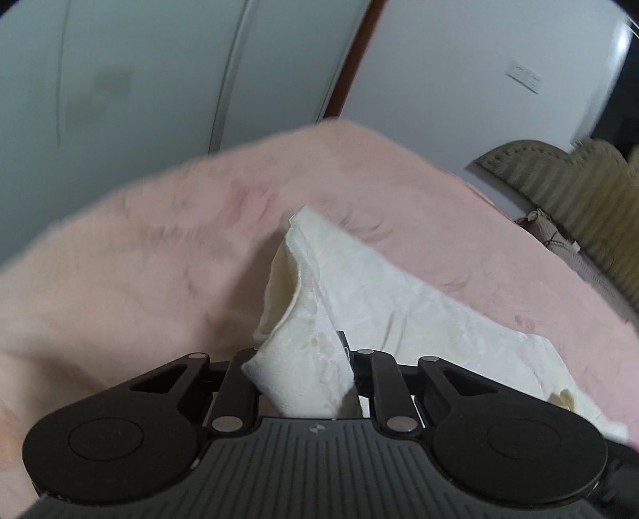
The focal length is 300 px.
From the viewpoint of this photo, the point at [550, 228] is 98.9 centimetres away.
The z-distance from the camera to the point at [159, 134] is 59.5 centimetres.
The segment joining the point at [470, 83] and the point at [550, 228] has a length of 76.8 centimetres.
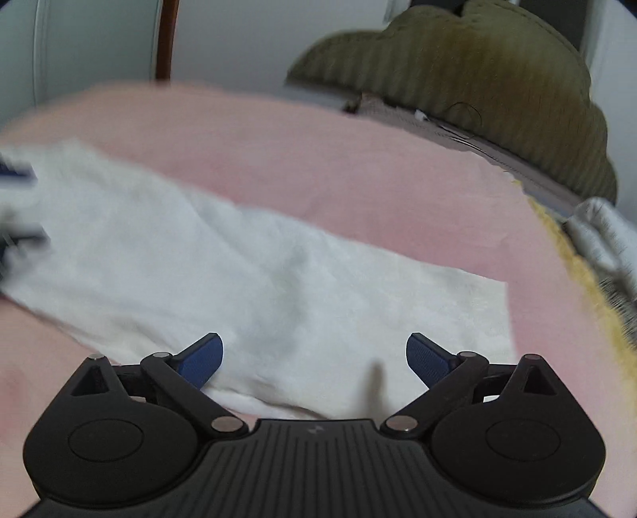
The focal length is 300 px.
From the viewpoint of this photo, the point at [505, 181] is 47.3 centimetres away.
The z-distance from the camera to the point at [364, 494] is 3.9 centimetres.
The segment joining the point at [364, 494] and the point at [294, 53] has a length of 157.3 centimetres.
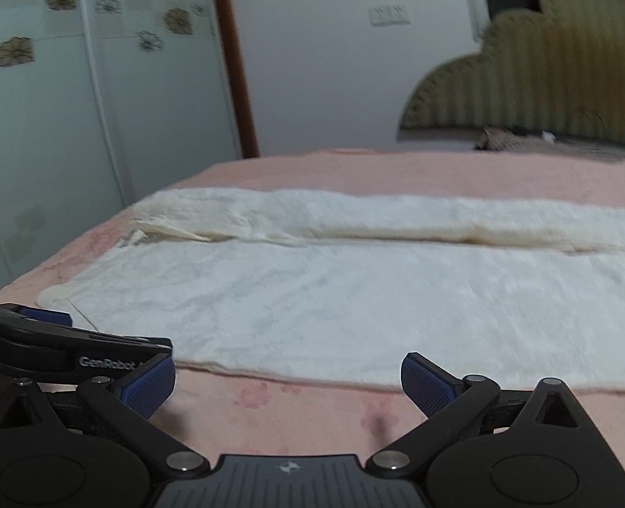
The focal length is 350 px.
From the viewpoint of this photo, the point at [314, 366] is 21.1 centimetres away.
The z-distance from the camera to the point at [54, 43] is 69.4 centimetres.
The segment joining the point at [54, 43] and the point at [314, 366] has a length of 117.0 centimetres.
